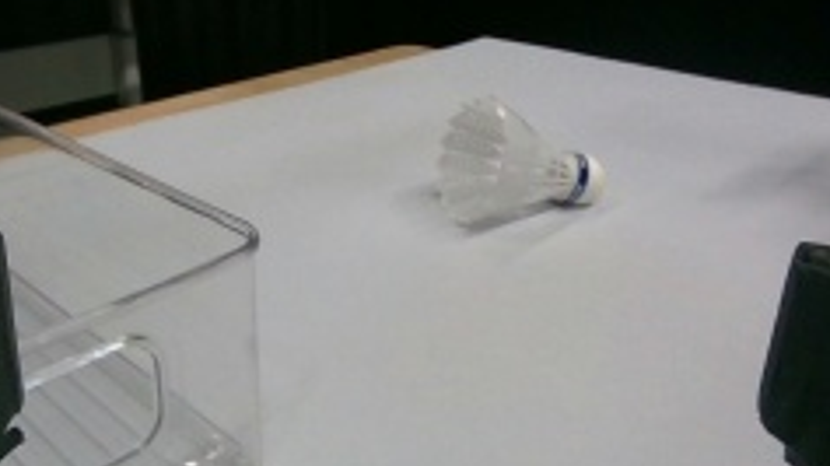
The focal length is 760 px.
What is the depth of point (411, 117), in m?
0.525
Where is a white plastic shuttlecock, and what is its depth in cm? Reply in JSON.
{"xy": [506, 176], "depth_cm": 35.9}
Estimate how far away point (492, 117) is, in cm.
36.7
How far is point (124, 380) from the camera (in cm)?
25.3
